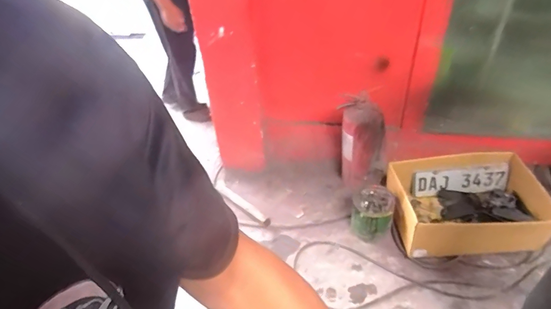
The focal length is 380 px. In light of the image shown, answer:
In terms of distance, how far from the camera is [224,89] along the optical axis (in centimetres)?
152.4

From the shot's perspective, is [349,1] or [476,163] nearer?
[349,1]

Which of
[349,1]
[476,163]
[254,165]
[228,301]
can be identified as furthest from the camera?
[254,165]

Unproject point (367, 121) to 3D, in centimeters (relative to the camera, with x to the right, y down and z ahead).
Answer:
(34.8, -12.5, 141.7)

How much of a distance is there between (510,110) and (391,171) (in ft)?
1.87

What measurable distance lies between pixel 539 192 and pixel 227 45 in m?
1.28

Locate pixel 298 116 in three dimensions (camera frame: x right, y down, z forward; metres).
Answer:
(0.100, -0.164, 1.624)

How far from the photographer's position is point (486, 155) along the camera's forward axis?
150.9 cm

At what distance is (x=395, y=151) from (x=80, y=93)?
1595mm

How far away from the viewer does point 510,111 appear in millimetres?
1549

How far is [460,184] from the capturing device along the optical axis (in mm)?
1535

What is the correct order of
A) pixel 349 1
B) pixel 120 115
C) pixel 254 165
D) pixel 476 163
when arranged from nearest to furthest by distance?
pixel 120 115 < pixel 349 1 < pixel 476 163 < pixel 254 165

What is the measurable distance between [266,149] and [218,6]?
0.63m

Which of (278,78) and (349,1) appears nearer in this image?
(349,1)

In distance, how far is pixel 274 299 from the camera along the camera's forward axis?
1.187ft

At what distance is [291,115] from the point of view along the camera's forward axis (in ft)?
5.30

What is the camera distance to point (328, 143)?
170.3 centimetres

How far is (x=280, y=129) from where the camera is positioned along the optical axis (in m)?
1.63

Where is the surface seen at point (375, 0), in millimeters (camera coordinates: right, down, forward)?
(363, -559, 1362)

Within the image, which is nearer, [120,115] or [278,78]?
[120,115]

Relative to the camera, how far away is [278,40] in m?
1.45

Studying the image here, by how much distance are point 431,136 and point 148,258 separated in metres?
1.54

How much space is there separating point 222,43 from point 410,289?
113.1cm
